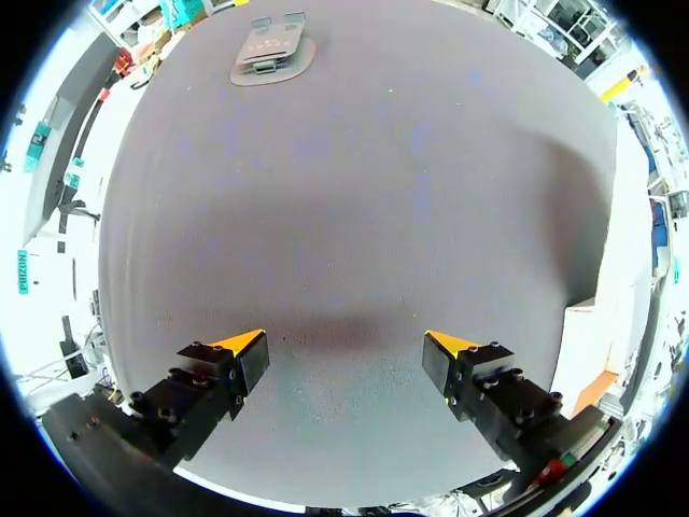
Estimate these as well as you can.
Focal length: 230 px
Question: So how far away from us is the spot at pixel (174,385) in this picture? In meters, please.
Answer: 0.049m.

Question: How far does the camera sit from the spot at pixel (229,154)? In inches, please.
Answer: 5.7in.

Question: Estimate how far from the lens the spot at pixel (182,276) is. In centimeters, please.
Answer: 13.8cm.

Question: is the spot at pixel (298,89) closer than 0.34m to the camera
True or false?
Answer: True.

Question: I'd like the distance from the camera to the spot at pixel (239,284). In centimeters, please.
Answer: 13.9cm.

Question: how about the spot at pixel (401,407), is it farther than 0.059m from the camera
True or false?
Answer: True.

